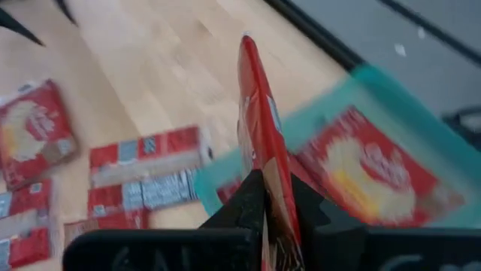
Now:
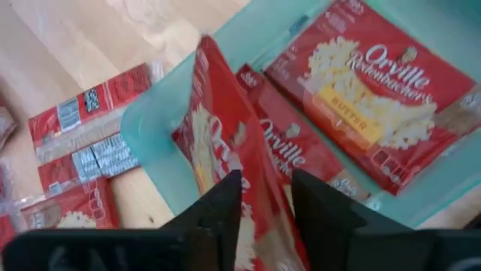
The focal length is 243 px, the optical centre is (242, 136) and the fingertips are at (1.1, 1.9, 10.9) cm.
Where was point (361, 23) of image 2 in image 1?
[363, 130]
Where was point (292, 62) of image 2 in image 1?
[315, 150]
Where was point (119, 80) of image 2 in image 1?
[175, 135]
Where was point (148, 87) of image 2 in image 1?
[197, 144]
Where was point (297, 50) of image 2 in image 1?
[319, 141]
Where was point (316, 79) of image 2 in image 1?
[332, 164]
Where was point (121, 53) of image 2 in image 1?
[178, 112]
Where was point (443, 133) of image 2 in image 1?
[420, 214]
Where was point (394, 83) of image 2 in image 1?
[385, 173]
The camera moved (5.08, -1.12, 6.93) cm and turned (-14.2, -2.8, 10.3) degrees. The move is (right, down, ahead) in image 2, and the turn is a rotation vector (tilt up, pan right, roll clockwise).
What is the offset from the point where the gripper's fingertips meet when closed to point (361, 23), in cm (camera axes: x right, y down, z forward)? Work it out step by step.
Same point in image 1: (363, 130)
Lens distortion: small
With the camera's turn undone = (363, 130) rotated by (14.2, 2.8, -10.3) degrees = (376, 42)
Parallax in y = 42 - 23 = 19 px
Pixels from centre = 42 - 136 = -94 px
Depth = (focal length * move down - pixels from centre * move ahead) / parallax = (243 * (-1.12) - (-94) * 6.93) / 19 = (-272.16 - (-651.42)) / 19 = 379.26 / 19 = 20.0 cm
Right of the camera = (x - centre x) * depth / focal length = (361 - 242) * 20.0 / 243 = 9.8 cm
Down from the camera = (y - centre y) * depth / focal length = (23 - 136) * 20.0 / 243 = -9.3 cm
From the fingertips = (right, down, depth) - fingertips = (9.8, -9.3, 20.0) - (1.1, 1.9, 10.9) = (8.7, -11.2, 9.1) cm
Is that point where the fingertips would close? no
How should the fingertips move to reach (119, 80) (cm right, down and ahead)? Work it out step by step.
Same point in image 1: (175, 135)
Lens distortion: small
With the camera's turn undone = (175, 135) rotated by (14.2, 2.8, -10.3) degrees = (181, 86)
Parallax in x = 181 - 119 = 62 px
Pixels from centre = 181 - 242 = -61 px
Depth = (focal length * move right - pixels from centre * move ahead) / parallax = (243 * 5.08 - (-61) * 6.93) / 62 = (1234.44 - (-422.73)) / 62 = 1657.17 / 62 = 26.7 cm
Right of the camera = (x - centre x) * depth / focal length = (119 - 242) * 26.7 / 243 = -13.5 cm
Down from the camera = (y - centre y) * depth / focal length = (80 - 136) * 26.7 / 243 = -6.2 cm
From the fingertips = (right, down, depth) - fingertips = (-13.5, -6.2, 26.7) - (1.1, 1.9, 10.9) = (-14.6, -8.1, 15.8) cm
Is that point where the fingertips would close? no
